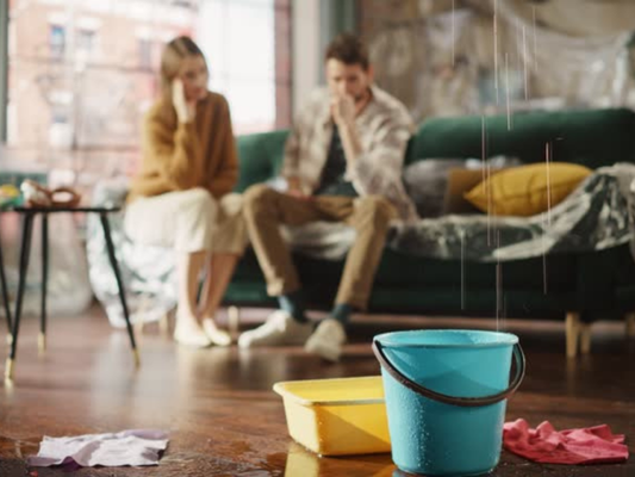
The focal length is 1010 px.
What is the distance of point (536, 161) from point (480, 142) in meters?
0.22

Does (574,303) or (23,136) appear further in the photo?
(23,136)

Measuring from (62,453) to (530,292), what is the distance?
186 cm

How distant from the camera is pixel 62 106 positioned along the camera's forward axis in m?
5.12

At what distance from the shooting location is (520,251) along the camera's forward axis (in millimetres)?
3076

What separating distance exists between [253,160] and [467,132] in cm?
93

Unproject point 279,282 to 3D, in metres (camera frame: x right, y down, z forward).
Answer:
(-0.12, 0.14, 3.24)

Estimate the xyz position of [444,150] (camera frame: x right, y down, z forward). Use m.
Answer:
(0.47, -0.32, 3.75)

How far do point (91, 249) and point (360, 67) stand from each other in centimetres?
132

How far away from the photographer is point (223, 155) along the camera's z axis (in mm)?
3552

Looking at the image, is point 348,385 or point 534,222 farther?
point 534,222

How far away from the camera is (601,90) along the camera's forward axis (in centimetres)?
503

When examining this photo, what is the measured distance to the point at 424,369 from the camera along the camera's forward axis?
1.46m

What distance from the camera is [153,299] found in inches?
154

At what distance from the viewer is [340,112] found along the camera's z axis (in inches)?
136

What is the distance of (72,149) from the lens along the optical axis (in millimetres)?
5158

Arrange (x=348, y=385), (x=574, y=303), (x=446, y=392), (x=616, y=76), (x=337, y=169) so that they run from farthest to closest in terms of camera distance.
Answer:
(x=616, y=76) → (x=337, y=169) → (x=574, y=303) → (x=348, y=385) → (x=446, y=392)

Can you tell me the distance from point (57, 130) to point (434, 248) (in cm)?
260

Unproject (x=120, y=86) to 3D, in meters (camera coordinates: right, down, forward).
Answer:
(-1.04, -0.80, 5.33)

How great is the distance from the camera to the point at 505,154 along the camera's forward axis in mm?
3610

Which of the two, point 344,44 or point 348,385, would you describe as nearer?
point 348,385

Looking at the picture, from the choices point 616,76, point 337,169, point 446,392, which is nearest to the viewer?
point 446,392

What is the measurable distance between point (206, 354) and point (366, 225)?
630mm
